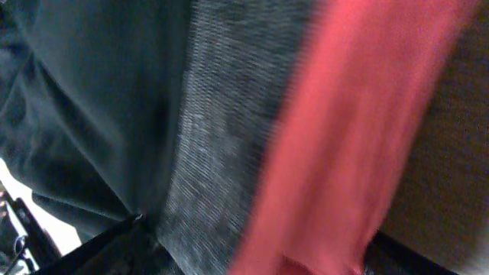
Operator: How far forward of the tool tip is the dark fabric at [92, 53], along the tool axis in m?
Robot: 0.066 m
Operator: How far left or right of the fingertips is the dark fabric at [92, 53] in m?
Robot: left: 0.081 m
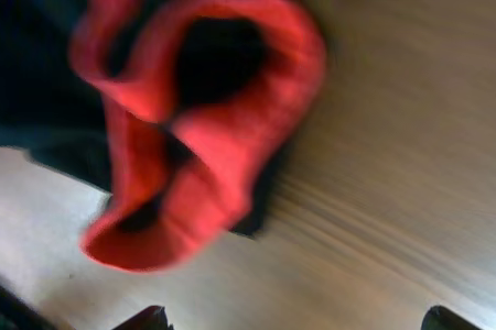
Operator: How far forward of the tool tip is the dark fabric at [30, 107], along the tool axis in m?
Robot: 0.190 m
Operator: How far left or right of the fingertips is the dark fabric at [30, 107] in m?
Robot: left: 0.196 m
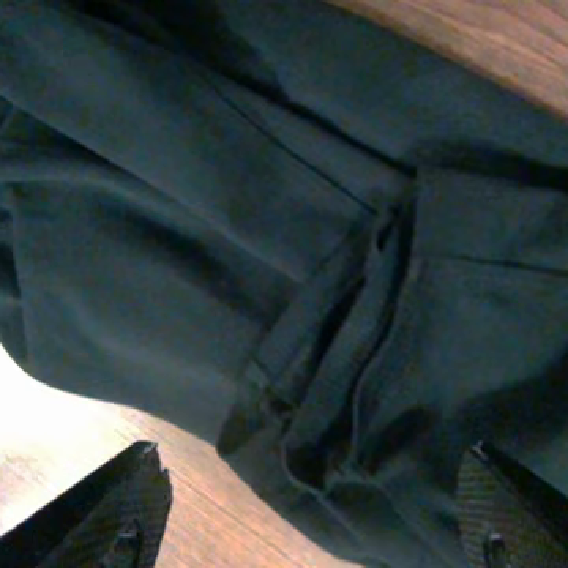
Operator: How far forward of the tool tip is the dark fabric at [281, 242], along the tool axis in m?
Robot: 0.122 m
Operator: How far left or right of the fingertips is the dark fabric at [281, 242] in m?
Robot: left: 0.012 m
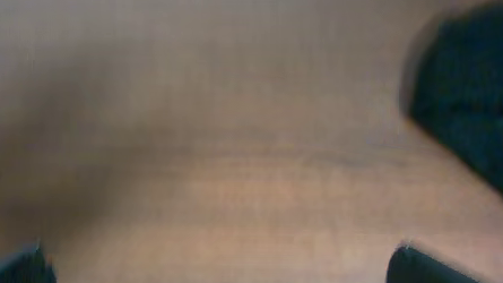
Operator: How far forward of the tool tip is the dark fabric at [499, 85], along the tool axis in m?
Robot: 0.260 m
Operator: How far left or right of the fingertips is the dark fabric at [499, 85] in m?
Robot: right: 0.264 m
